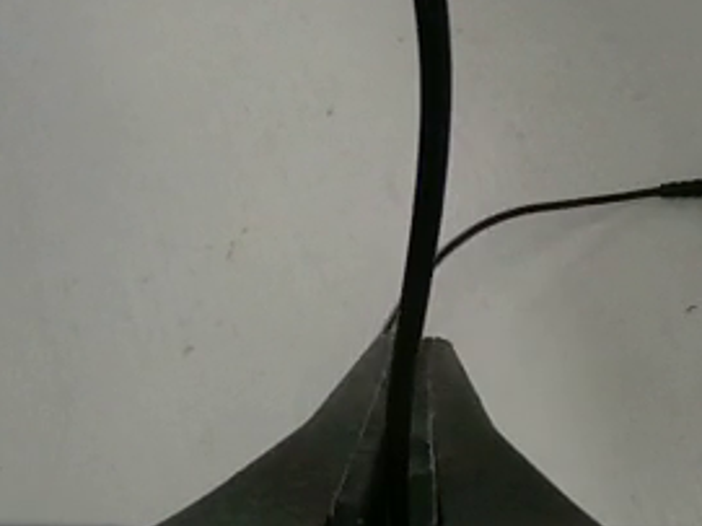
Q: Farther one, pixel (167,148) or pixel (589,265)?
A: Pixel (167,148).
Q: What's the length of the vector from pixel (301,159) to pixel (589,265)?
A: 0.100 m.
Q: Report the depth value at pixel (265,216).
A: 0.326 m.
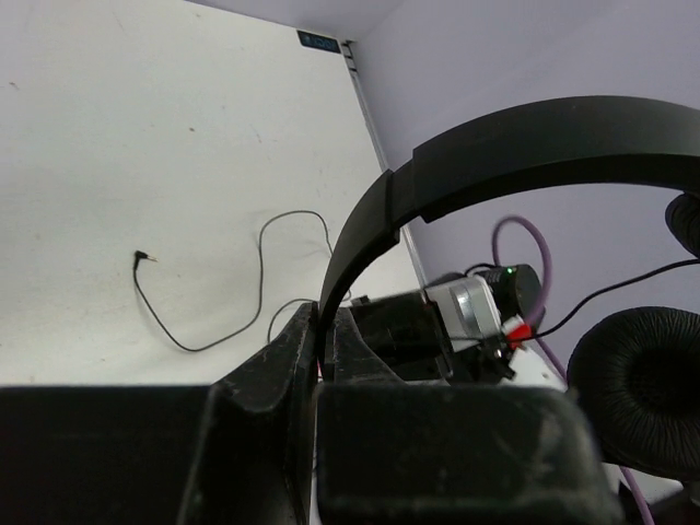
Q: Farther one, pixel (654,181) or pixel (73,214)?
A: Pixel (73,214).
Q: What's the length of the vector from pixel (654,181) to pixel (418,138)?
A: 0.849 m.
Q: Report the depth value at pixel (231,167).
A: 0.646 m.
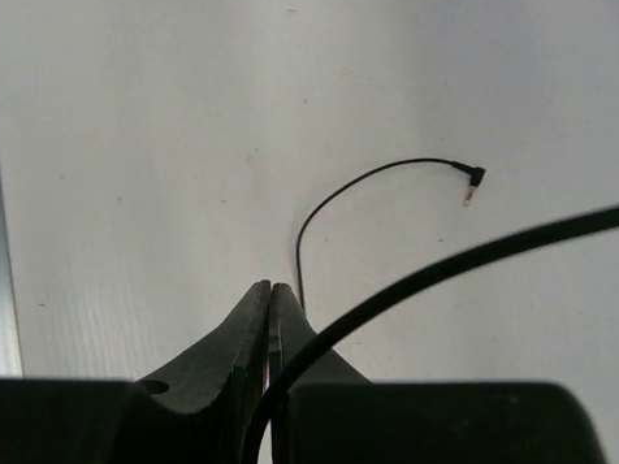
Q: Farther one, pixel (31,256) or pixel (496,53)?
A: Pixel (496,53).
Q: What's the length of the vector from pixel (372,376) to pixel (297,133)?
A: 0.168 m.
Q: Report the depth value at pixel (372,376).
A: 0.329 m.
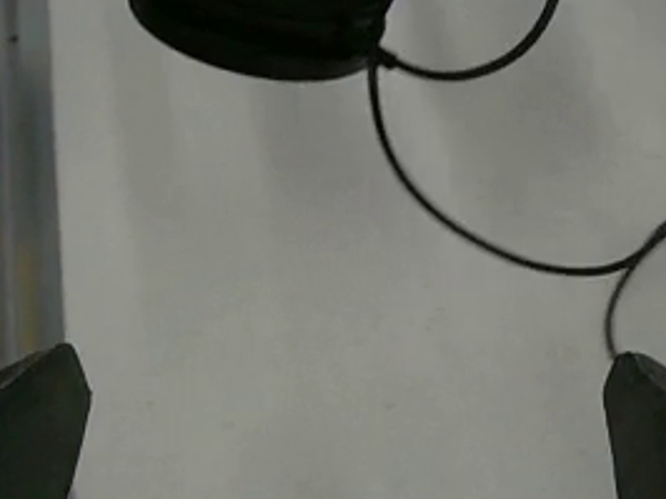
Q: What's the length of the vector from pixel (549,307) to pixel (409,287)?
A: 0.056 m.
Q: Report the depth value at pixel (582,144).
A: 0.378 m.
